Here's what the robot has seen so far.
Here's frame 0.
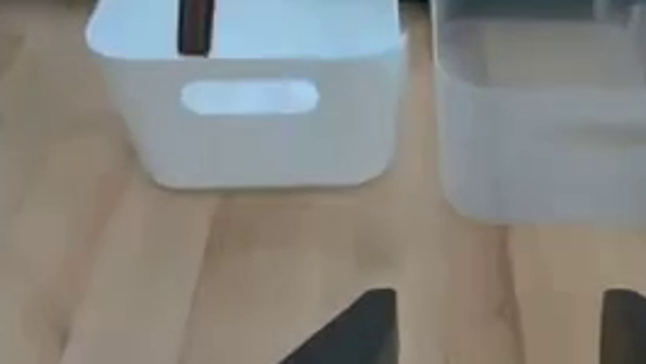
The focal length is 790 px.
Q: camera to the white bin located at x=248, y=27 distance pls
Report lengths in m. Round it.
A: 0.49 m.
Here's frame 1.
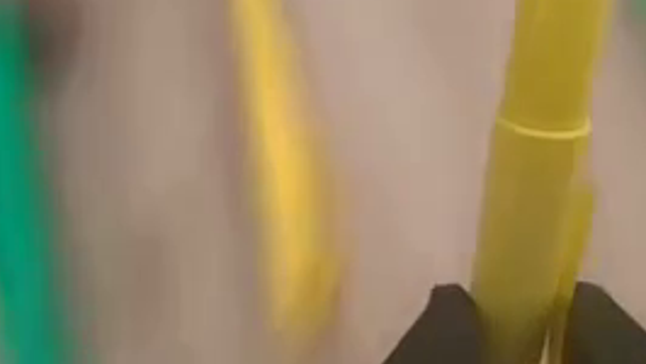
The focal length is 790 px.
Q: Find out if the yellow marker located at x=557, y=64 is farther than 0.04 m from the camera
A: Yes.
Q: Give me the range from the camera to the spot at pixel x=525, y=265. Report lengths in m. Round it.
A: 0.09 m.
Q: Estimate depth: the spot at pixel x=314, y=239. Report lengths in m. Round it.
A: 0.20 m.
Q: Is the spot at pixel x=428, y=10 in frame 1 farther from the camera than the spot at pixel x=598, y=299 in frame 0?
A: No.
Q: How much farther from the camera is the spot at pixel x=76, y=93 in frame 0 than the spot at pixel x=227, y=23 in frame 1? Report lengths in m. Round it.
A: 0.24 m.
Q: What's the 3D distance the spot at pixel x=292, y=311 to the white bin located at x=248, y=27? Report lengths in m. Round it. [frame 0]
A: 0.22 m.
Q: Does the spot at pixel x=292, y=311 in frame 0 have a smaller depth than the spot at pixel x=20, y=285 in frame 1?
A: No.
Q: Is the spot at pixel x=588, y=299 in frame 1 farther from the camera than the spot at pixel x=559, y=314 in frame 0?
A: No.
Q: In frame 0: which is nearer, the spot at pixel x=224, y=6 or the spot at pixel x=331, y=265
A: The spot at pixel x=331, y=265.
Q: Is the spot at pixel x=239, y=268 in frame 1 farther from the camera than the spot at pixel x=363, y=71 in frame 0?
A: No.
